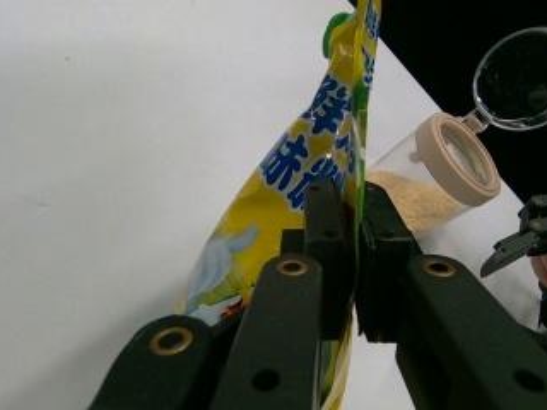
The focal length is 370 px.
What distance is the point at x=122, y=200 from the camera at? In m, please.
Approx. 0.218 m
What distance is the point at x=539, y=231 from the camera at? In m, please.
Approx. 0.237 m
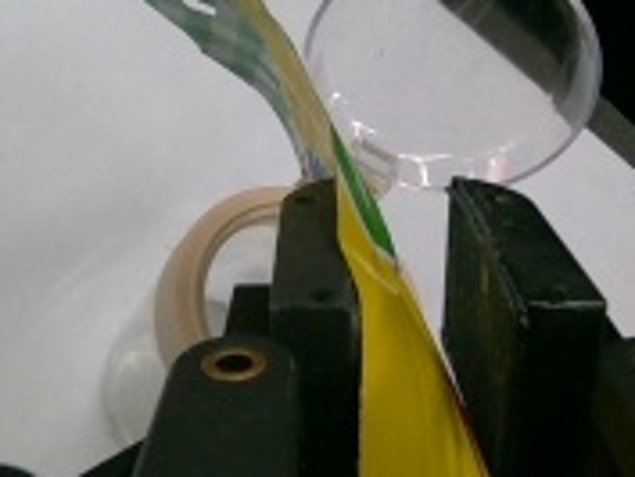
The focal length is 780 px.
What distance is the beige tape roll at x=199, y=274 from the camera at? In m, please.
Approx. 0.213 m
What distance is the point at x=95, y=30 from the camera at? In m, please.
Approx. 0.348 m
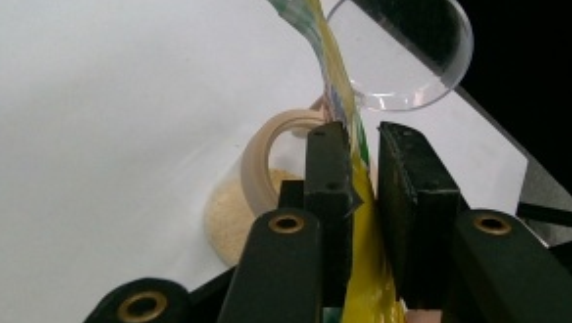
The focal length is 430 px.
What distance is the point at x=447, y=63 from the camera at? In m, please.
Approx. 0.221 m
What distance is the point at x=73, y=110 from the camera at? In m, please.
Approx. 0.288 m
